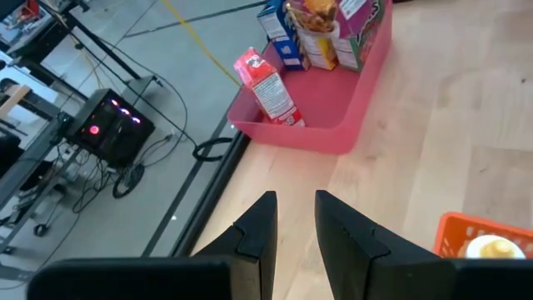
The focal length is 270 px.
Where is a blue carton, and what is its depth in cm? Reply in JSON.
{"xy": [275, 19], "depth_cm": 40.9}
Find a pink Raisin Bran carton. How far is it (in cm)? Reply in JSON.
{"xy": [258, 72], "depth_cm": 32.7}
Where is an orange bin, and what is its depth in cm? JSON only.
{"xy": [461, 227], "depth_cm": 21.0}
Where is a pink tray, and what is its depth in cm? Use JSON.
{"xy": [330, 92], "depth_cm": 42.6}
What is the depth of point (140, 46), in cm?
383.5
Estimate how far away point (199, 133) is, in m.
2.024
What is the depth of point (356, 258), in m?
0.066
